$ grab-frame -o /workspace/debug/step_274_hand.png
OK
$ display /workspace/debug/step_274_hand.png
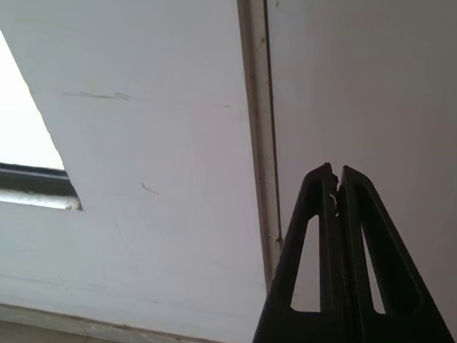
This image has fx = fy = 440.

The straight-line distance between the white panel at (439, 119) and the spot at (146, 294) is 82.6 cm.
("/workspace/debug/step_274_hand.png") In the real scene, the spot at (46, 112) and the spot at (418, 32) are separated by 64.4 cm, point to point.
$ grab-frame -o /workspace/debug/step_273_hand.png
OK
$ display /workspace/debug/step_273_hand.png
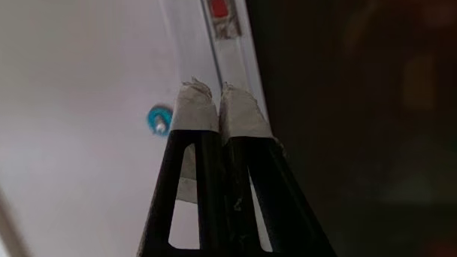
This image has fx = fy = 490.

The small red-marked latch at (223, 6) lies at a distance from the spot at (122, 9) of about 32.6 cm.
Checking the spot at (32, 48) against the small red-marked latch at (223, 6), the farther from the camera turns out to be the spot at (32, 48).
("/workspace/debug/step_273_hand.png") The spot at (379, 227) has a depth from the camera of 47.3 cm.
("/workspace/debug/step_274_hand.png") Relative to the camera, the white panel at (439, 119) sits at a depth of 63.5 cm.
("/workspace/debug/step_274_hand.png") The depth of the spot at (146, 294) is 113.8 cm.
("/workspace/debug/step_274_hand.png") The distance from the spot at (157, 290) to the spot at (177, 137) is 48.5 cm.
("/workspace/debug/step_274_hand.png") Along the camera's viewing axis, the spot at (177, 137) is 78.8 cm out.
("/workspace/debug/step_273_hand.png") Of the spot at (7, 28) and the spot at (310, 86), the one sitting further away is the spot at (7, 28).
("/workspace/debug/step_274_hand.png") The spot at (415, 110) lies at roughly 63.9 cm from the camera.
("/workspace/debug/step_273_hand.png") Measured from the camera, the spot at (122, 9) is 66.0 cm away.
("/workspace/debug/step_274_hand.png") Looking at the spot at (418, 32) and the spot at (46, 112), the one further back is the spot at (46, 112).
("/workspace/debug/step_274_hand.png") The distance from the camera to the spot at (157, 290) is 110.9 cm.
